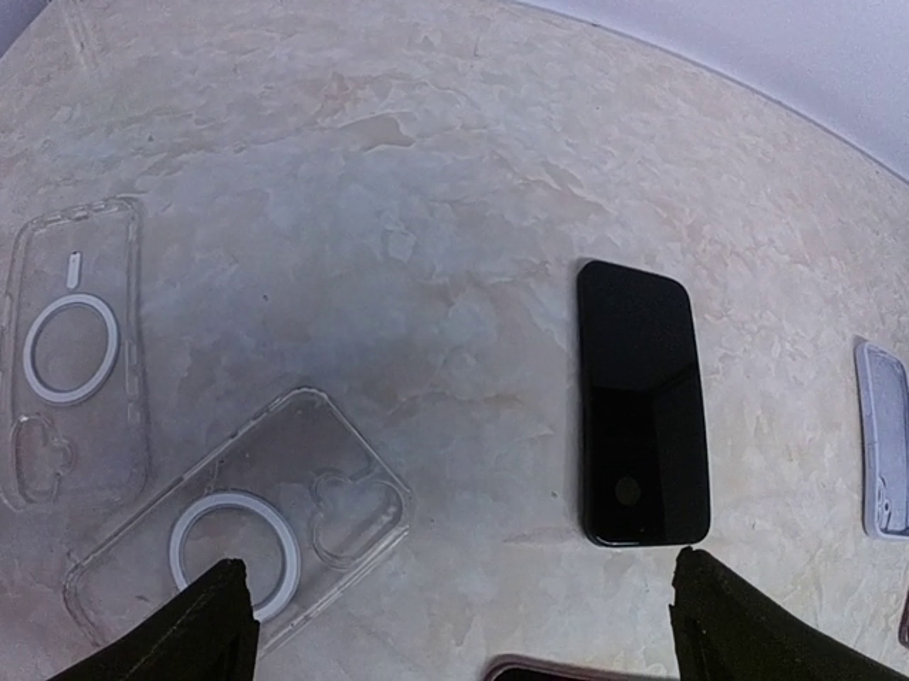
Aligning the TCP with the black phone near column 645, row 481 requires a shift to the right.
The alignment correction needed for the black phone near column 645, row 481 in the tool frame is 91 millimeters to the right and 73 millimeters down.
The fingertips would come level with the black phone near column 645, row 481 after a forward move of 109 millimeters.
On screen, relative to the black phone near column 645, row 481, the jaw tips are lower.
